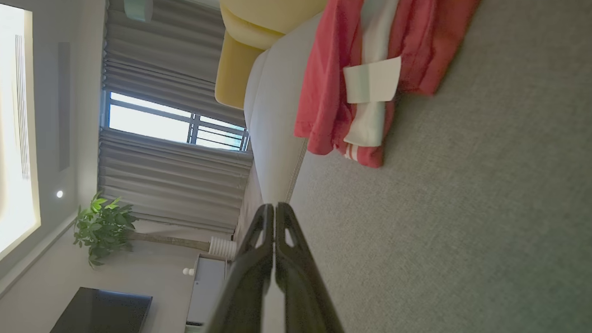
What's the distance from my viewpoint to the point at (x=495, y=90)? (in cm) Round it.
Approx. 15 cm.
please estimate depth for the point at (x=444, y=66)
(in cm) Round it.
Approx. 17 cm.
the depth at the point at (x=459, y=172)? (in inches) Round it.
Approx. 6 in.
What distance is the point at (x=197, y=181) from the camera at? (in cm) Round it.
Approx. 386 cm.
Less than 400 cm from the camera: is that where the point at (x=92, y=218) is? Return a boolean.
True
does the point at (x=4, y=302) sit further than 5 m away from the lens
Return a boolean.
False
